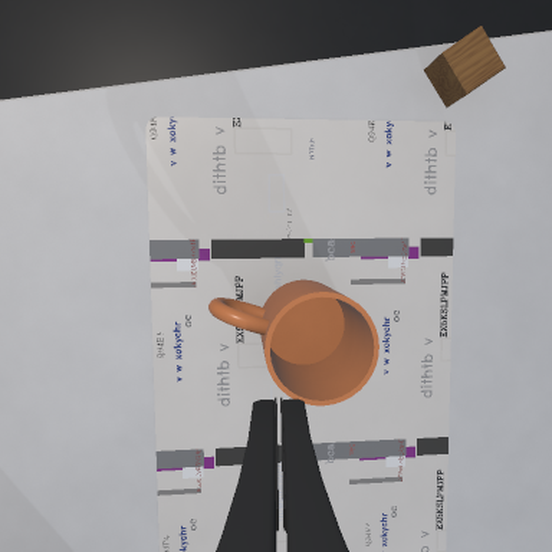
| TCP lateral offset to the mug | 2.5 cm right |
| required vertical gripper shift to the block located at <465, 66>, wrist frame | 9.3 cm up |
| the block located at <465, 66> left-right relation to gripper | right |
